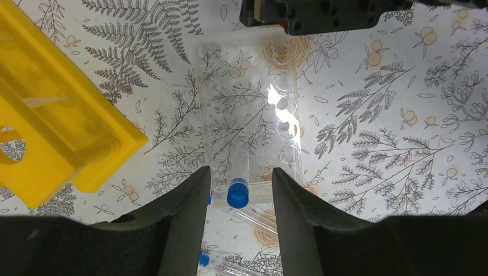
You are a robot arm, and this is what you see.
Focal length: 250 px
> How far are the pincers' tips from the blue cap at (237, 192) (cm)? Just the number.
1.3
